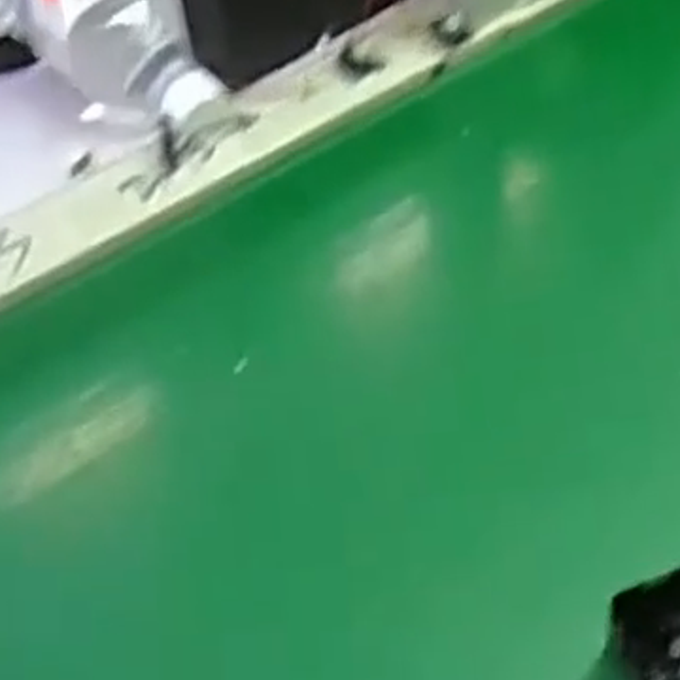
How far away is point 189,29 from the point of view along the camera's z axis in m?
0.677

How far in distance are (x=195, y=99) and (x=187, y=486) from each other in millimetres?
236

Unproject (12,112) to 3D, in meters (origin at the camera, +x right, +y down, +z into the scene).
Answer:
(-0.192, -0.132, 0.742)

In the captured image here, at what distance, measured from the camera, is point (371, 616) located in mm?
831

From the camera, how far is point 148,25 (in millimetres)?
675

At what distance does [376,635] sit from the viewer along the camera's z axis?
83.2 cm

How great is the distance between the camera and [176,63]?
655mm

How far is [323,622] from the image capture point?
2.639ft

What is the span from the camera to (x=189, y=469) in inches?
29.83

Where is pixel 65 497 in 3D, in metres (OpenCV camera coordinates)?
(-0.157, 0.090, 0.702)

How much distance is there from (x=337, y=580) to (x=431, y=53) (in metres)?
0.341

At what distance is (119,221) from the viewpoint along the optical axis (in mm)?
628

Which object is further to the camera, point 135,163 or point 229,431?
point 229,431

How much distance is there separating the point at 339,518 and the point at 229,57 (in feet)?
1.013

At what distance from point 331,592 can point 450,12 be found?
14.57 inches

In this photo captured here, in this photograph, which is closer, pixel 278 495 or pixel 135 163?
pixel 135 163

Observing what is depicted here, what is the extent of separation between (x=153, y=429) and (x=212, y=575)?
9.8 centimetres

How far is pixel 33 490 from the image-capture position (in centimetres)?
69.1

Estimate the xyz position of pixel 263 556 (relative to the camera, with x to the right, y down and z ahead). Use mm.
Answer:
(-49, 139, 785)

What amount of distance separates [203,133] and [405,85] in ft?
0.389
